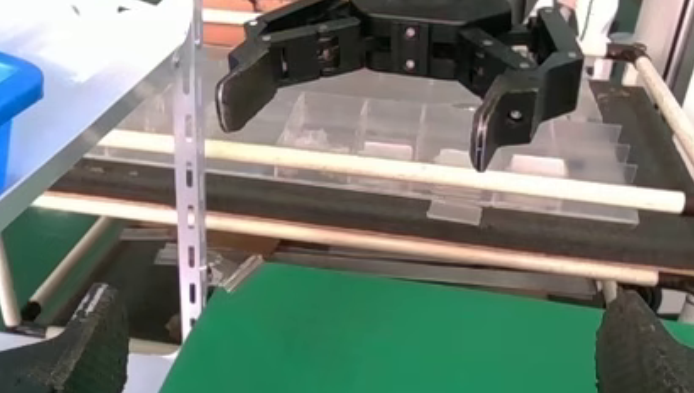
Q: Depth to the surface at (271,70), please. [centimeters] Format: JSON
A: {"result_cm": 30.3}
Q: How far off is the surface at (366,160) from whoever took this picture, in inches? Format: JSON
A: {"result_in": 36.1}
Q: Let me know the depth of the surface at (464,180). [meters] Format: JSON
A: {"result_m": 0.894}
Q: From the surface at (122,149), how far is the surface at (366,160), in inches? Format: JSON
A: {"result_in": 13.2}
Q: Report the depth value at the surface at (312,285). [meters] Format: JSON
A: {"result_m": 0.749}
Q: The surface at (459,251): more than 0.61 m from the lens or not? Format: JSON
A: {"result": true}
